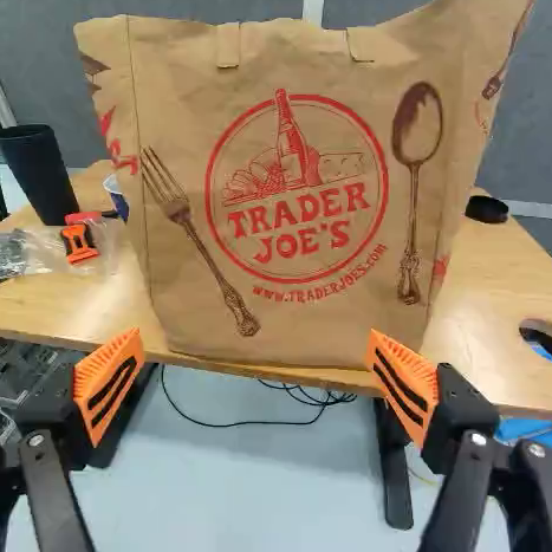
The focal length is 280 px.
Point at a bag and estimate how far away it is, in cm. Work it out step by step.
Pixel: (297, 158)
Opposite edges: (304, 22), (334, 366)
Size in the image = sqrt((334 - 304)^2 + (366 - 22)^2) = 345 px
Real size: about 32.5 cm
Depth = focal length * real size / size in the image = 280 * 32.5 / 345 = 26.4 cm
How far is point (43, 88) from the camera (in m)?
0.769
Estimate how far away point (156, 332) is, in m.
0.363
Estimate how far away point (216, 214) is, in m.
0.271
